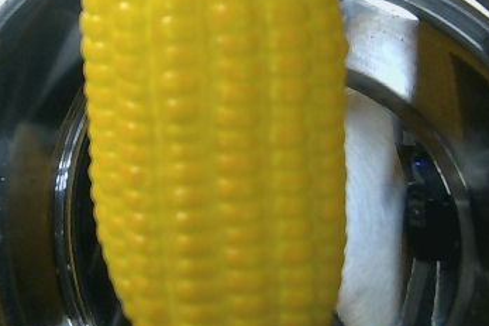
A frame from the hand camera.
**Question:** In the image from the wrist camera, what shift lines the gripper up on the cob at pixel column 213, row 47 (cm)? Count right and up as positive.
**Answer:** (-0.4, 6.8)

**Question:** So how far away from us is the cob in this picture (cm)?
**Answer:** 11.0

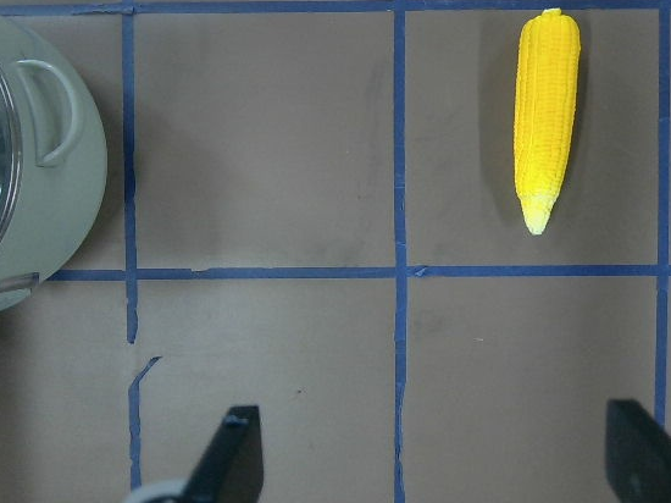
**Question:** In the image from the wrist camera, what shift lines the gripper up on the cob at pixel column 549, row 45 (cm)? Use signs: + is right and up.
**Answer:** (11.6, 16.0)

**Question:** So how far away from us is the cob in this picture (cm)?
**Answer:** 45.9

